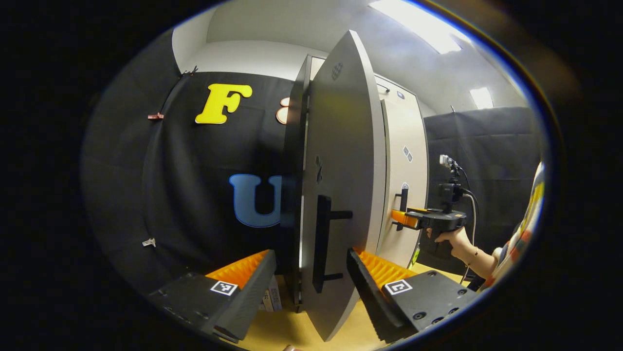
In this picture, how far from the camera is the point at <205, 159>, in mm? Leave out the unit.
641

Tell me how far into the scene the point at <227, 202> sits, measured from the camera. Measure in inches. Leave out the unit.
26.8

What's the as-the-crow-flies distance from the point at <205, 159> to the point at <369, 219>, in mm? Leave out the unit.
787

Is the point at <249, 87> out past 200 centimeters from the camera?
No

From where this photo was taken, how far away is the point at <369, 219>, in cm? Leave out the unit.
13.3

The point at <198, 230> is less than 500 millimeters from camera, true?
No

